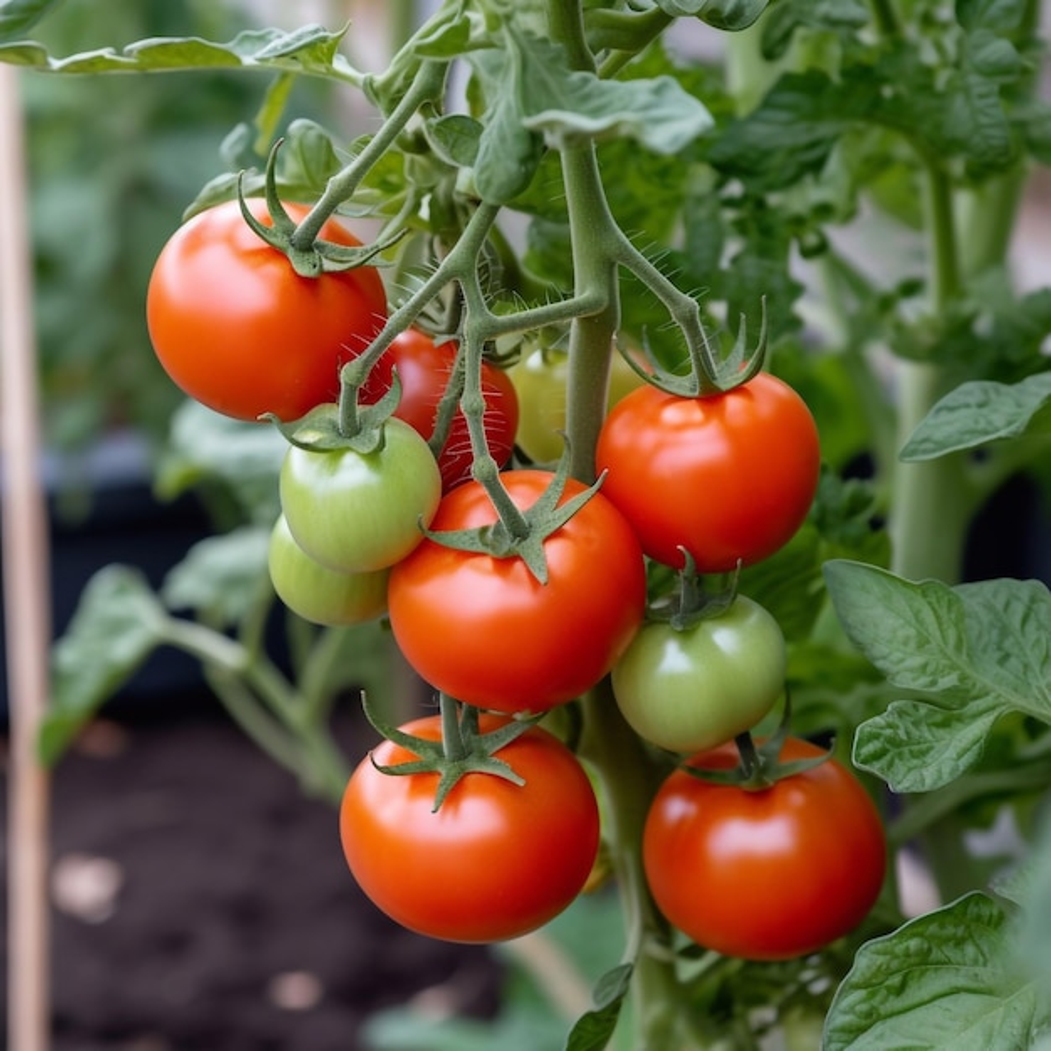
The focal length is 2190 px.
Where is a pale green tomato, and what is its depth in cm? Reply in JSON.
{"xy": [702, 679], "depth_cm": 56.6}
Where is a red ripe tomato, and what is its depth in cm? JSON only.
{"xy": [470, 840], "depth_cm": 58.7}
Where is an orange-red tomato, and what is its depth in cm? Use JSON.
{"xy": [512, 608], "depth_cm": 54.5}
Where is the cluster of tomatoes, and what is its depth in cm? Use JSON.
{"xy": [524, 618], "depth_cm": 54.4}
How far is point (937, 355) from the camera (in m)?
0.769
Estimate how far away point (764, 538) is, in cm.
57.3
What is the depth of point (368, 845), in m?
0.603
